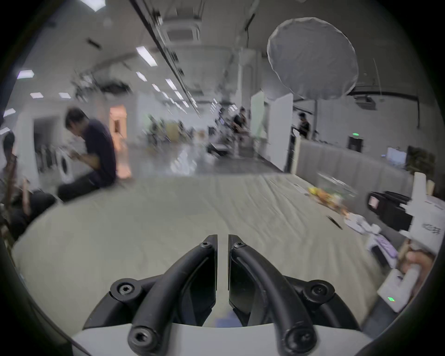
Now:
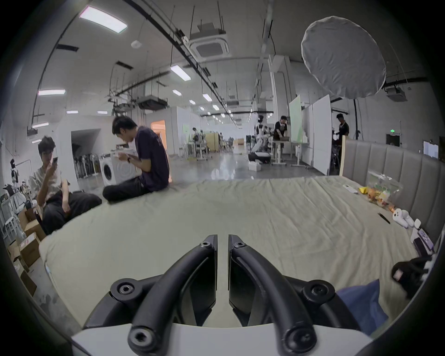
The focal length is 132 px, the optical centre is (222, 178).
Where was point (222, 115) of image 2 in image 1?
[184, 104]
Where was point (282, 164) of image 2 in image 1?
[240, 158]
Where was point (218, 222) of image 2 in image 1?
[154, 223]
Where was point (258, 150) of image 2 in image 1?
[217, 142]
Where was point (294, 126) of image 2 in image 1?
[254, 121]
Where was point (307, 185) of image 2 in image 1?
[253, 183]
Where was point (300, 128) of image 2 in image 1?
[260, 123]
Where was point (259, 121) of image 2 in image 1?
[220, 113]
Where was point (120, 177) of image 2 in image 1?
[76, 171]
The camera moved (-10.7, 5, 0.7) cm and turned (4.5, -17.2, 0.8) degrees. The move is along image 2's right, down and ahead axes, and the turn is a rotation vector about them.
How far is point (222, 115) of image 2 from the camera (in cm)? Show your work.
In image 1: (184, 104)
Lens distortion: too large to triangulate
Depth by eye ≈ 662.2 cm
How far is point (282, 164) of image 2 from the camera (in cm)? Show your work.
In image 1: (240, 158)
Lens distortion: small
Without the rotation = (240, 158) rotated by (-4.5, 17.2, -0.8) degrees = (283, 167)
Shift in y = 167 − 164 = 3 px, too small to triangulate
Depth by eye ≈ 369.0 cm
